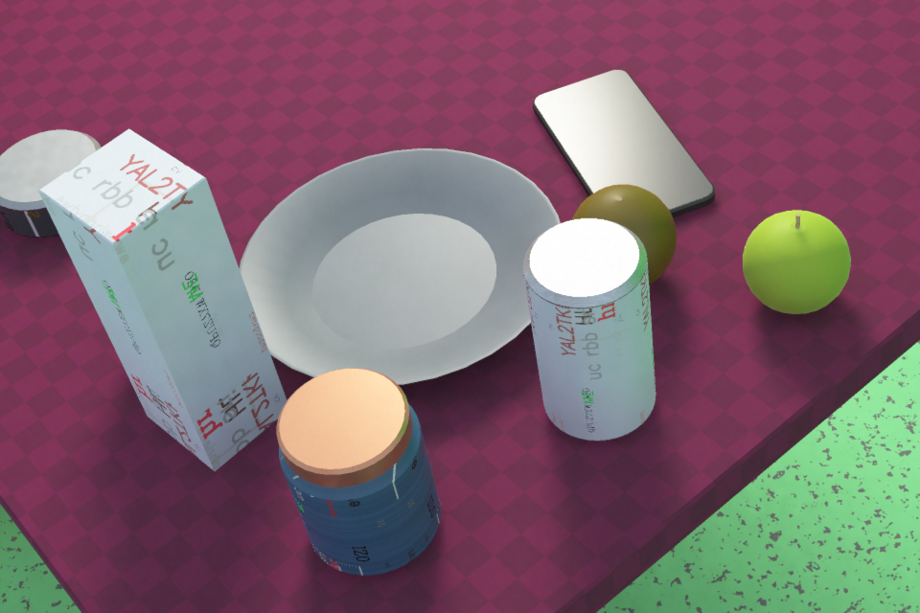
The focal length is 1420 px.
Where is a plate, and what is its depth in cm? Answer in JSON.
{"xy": [397, 264], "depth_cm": 93.5}
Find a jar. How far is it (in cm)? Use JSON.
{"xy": [358, 471], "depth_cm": 70.9}
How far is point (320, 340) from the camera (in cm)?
89.2
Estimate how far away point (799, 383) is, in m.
0.826
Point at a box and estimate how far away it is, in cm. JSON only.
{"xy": [169, 294], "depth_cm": 74.8}
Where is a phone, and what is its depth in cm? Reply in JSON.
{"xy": [621, 141], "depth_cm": 98.0}
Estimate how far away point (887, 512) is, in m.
1.641
